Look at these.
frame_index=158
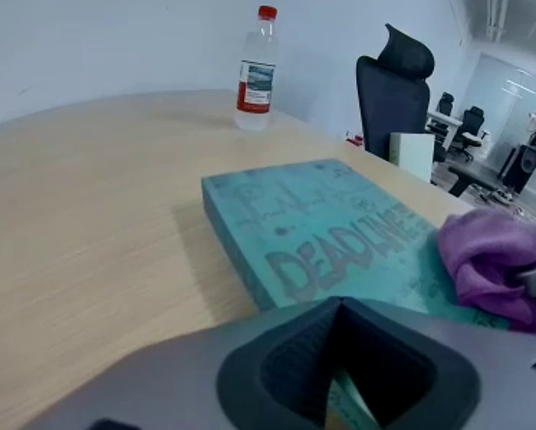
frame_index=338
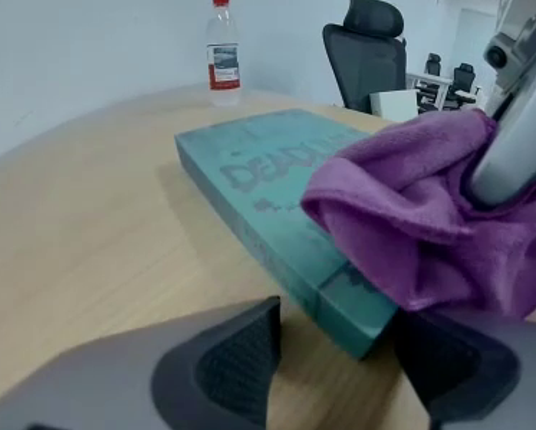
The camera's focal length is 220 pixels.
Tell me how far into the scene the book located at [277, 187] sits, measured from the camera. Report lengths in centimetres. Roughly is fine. 15 cm
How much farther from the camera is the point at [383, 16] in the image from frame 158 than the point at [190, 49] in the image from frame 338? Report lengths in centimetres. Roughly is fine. 24 cm
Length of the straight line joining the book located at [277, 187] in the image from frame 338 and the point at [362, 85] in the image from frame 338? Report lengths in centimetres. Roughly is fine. 80 cm
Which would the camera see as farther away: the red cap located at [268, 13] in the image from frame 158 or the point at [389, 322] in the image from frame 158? the red cap located at [268, 13] in the image from frame 158
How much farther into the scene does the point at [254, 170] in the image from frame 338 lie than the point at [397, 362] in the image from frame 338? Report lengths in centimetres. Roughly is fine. 8 cm
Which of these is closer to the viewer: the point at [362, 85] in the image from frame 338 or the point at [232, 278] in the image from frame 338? the point at [232, 278] in the image from frame 338
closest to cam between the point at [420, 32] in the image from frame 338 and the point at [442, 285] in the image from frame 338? the point at [442, 285] in the image from frame 338
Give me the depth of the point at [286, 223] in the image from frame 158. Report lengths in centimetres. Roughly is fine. 16 cm
